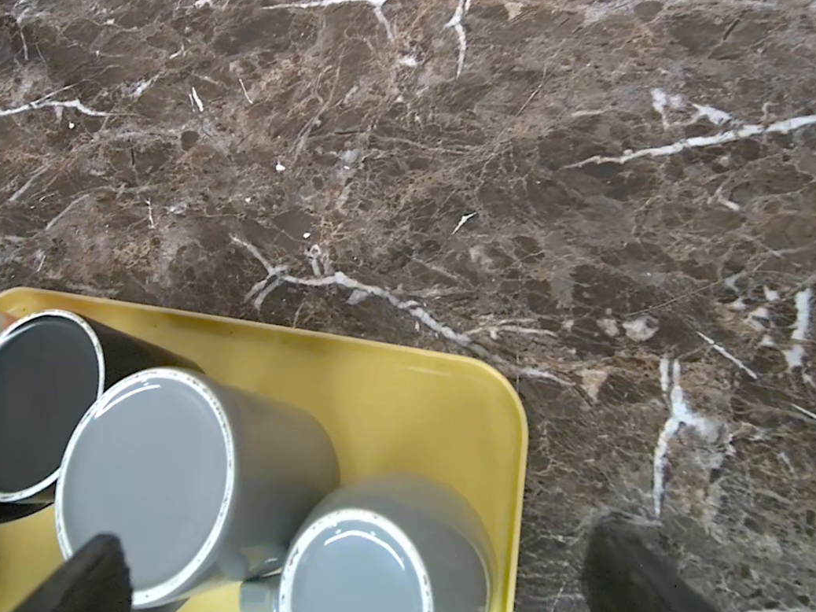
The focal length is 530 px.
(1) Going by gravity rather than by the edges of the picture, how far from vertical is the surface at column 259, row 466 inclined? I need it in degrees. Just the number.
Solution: 1
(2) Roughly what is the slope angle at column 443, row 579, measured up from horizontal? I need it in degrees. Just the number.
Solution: 75
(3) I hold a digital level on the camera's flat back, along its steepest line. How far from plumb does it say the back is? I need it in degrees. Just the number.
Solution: 70
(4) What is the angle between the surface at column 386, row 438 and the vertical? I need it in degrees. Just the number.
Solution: 89
